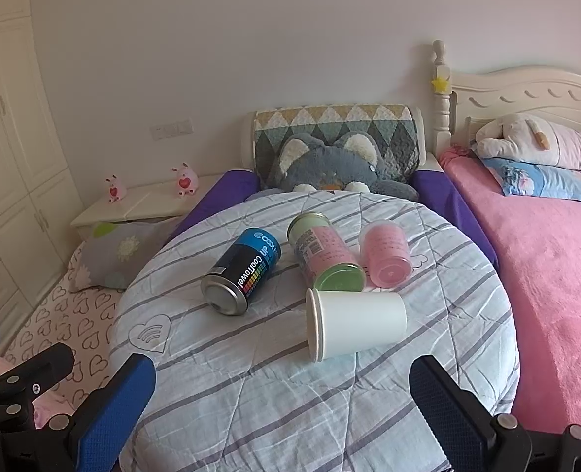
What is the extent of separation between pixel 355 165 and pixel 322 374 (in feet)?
2.93

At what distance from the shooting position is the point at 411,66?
1.10 metres

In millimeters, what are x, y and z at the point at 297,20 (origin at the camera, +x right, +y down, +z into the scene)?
(38, -951, 1089)

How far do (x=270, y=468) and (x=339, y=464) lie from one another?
59 mm

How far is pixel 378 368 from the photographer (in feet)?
0.89

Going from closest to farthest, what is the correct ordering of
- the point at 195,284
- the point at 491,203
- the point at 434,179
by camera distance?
the point at 195,284
the point at 491,203
the point at 434,179

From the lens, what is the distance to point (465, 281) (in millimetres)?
358

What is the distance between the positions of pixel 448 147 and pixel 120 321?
136.2 centimetres

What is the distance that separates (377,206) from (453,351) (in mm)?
331

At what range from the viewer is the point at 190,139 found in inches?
58.50

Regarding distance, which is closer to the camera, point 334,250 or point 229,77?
point 334,250

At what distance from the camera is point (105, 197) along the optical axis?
165.8 centimetres

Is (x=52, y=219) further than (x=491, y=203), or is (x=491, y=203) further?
(x=52, y=219)

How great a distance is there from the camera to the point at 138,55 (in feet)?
4.13

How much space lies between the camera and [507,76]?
0.95 metres

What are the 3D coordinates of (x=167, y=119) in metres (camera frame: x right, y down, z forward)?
(-0.639, -0.633, 1.446)

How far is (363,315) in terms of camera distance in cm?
26.9

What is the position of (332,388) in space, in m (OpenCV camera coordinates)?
(0.042, 0.144, 0.262)

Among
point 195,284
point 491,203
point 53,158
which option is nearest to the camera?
point 195,284

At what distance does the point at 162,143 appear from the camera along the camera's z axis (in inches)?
59.85

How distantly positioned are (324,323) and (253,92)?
1308 mm

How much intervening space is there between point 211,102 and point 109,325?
1.11 metres

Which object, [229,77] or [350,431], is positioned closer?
[350,431]
